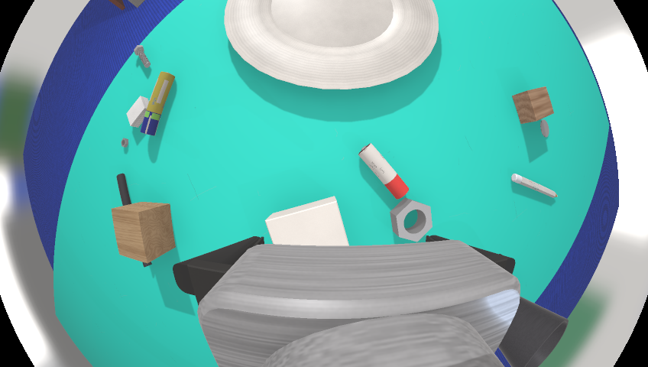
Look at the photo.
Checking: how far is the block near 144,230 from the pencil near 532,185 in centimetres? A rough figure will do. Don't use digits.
forty-two centimetres
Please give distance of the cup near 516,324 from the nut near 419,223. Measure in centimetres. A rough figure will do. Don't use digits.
eighteen centimetres
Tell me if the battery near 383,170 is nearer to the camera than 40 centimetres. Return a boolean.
true
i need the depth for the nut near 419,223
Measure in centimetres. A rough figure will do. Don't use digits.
seventeen centimetres
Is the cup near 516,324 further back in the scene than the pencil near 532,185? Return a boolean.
false
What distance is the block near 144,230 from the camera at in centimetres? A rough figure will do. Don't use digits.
fourteen centimetres
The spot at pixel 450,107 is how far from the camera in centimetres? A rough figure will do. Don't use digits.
seventeen centimetres
